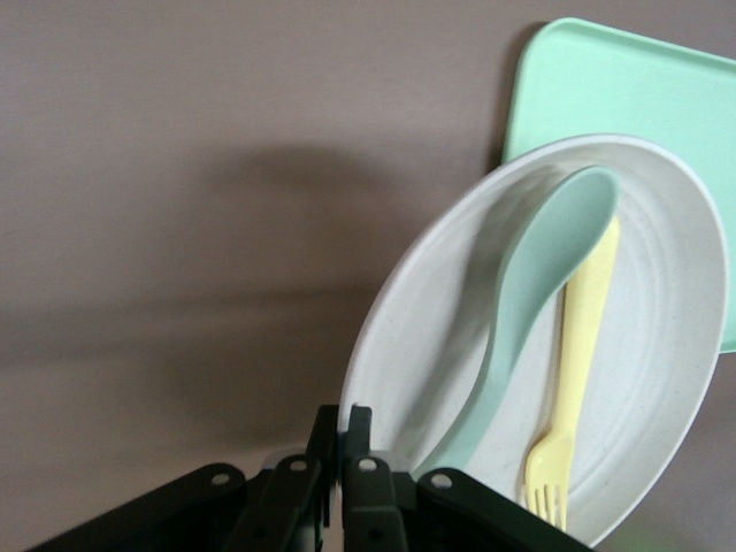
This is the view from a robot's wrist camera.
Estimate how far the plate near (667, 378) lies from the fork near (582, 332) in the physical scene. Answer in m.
0.070
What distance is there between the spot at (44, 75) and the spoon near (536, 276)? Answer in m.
0.240
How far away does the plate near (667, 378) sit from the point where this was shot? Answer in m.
0.230
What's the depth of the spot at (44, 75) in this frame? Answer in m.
0.209
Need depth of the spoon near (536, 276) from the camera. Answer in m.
0.167
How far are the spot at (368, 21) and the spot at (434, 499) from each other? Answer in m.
0.250
